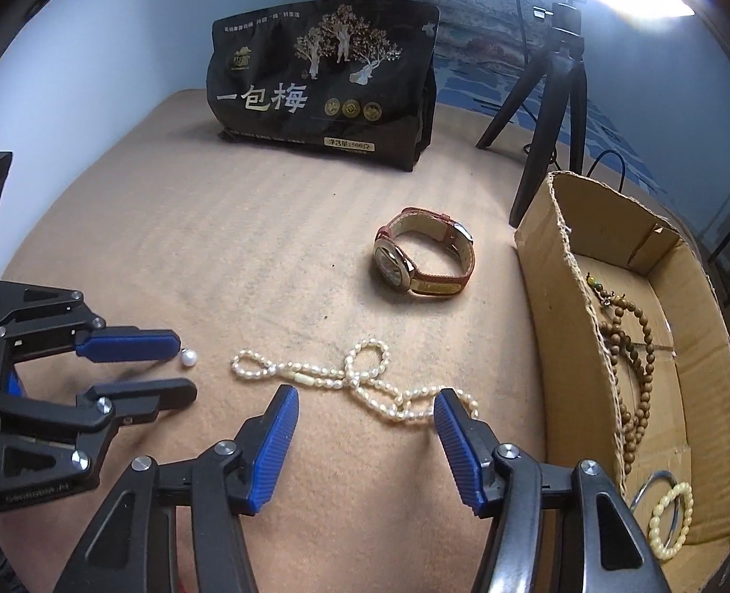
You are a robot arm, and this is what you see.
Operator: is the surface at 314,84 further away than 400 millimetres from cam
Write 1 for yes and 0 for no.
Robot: 0
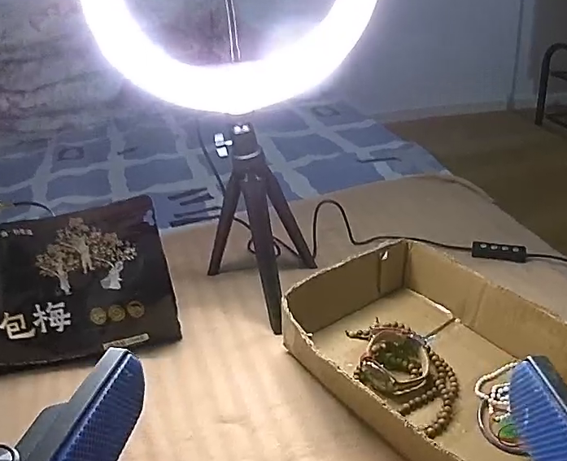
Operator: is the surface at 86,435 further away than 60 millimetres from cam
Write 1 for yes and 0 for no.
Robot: 1
